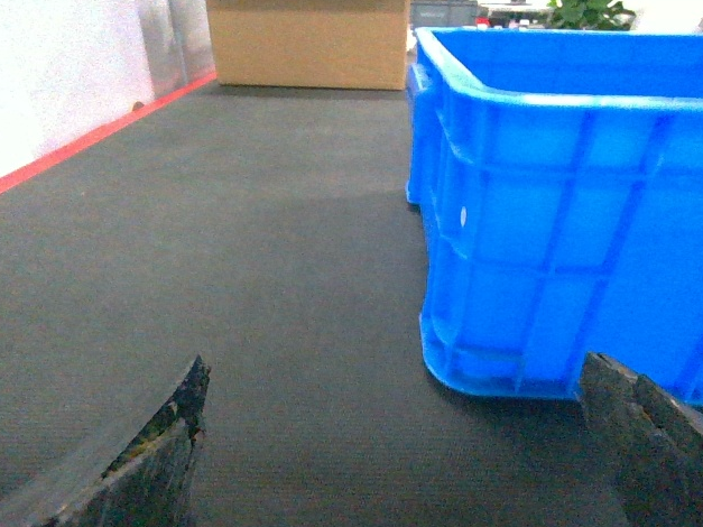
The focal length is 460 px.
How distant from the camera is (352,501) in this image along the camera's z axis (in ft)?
0.723

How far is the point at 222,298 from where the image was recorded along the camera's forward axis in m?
0.351

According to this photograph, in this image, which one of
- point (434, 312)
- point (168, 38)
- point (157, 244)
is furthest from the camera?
point (168, 38)

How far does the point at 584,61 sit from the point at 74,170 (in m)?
0.622

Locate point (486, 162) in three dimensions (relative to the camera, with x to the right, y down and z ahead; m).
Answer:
(0.057, -0.043, 0.190)

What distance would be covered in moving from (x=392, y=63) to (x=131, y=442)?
110.3 centimetres

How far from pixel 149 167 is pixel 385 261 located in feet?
1.284

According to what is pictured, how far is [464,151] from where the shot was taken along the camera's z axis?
0.200 meters

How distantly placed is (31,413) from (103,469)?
244mm

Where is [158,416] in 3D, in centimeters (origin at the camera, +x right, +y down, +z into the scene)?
(-3.5, 2.8, 8.3)

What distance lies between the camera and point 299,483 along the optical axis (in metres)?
0.228

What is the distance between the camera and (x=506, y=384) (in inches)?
10.13

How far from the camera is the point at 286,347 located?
304mm

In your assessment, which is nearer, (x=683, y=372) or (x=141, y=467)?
(x=141, y=467)

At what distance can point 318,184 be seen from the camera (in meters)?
0.558

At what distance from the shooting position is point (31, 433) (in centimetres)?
25.2

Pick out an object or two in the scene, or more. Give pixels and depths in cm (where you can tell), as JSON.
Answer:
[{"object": "dark textured tabletop", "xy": [251, 274], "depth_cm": 38.0}, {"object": "cardboard box", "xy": [308, 39]}]

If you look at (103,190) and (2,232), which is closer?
(2,232)
